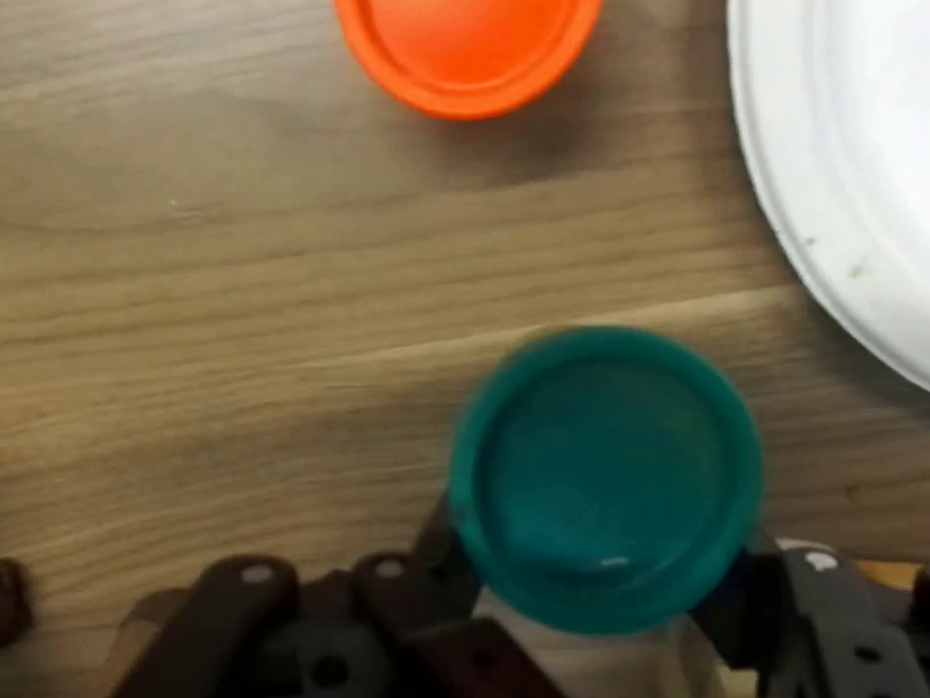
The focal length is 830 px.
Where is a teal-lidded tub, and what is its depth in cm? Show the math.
Position in the image: (607, 475)
Edges: (449, 480), (762, 480)
Apparent size = 762 − 449 = 313 px
Real size ≈ 5.0 cm
Distance = focal length × real size / apparent size = 830 × 5.0 / 313 = 13.3 cm
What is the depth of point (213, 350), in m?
0.24
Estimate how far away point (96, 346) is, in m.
0.25
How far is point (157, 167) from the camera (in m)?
0.23
